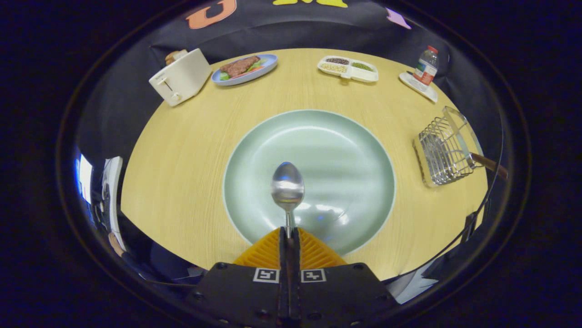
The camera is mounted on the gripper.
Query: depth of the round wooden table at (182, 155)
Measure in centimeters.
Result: 22.5
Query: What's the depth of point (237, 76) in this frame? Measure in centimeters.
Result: 27.2
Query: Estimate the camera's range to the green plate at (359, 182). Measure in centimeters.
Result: 16.6
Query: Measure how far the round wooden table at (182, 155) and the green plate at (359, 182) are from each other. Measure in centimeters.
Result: 31.2
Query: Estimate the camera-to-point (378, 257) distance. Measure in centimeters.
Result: 12.7
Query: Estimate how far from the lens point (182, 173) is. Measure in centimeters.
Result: 20.8
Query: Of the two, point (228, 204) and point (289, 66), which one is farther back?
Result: point (289, 66)
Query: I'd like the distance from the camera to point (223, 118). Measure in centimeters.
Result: 24.9
